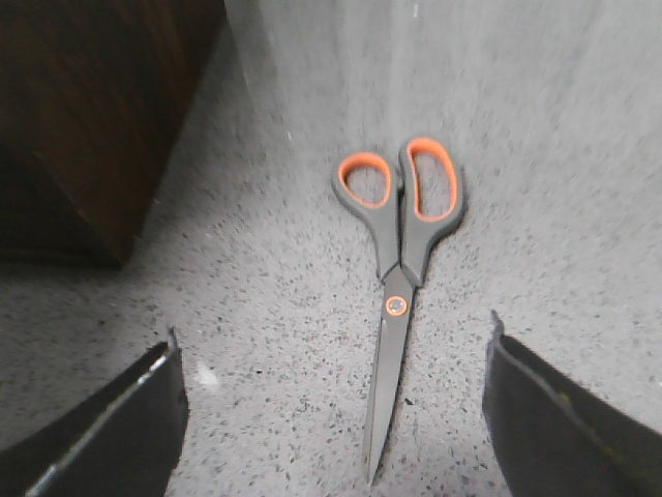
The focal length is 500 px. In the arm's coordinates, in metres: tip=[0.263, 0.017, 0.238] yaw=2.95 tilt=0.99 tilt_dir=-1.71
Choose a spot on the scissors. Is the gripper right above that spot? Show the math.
Scissors: at (403, 256)
Spot straight below the gripper: (366, 481)
Error right in the image ≈ 0.028 m
Error up in the image ≈ 0.106 m
Image right, in the arm's axes = (cos(yaw), sin(yaw)) = (cos(2.95), sin(2.95)) = (-0.982, 0.190)
Image up, in the arm's axes = (-sin(yaw), cos(yaw)) = (-0.190, -0.982)
Move = error right × image right + error up × image up = 0.028 × (-0.982, 0.190) + 0.106 × (-0.190, -0.982) = (-0.048, -0.099) m
Goal = tip + move = (0.263, 0.017) + (-0.048, -0.099) = (0.215, -0.082) m
Distance to move = √((-0.048)² + (-0.099)²) = 0.110 m
Lined up (within 0.02 m)? 0.110 ≥ 0.02, so no
